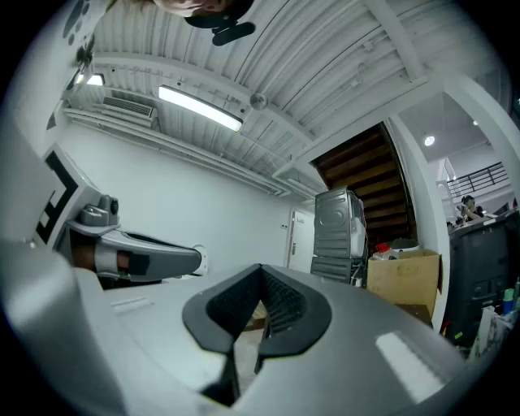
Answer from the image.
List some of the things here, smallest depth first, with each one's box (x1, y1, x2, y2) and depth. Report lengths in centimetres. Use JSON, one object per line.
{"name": "gray metal case", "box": [310, 257, 365, 284], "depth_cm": 100.6}
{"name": "fluorescent ceiling light", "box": [158, 85, 243, 132], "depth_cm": 102.0}
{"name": "gray metal case", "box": [314, 187, 366, 258], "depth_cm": 119.5}
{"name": "white door", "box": [288, 211, 314, 273], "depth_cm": 322.9}

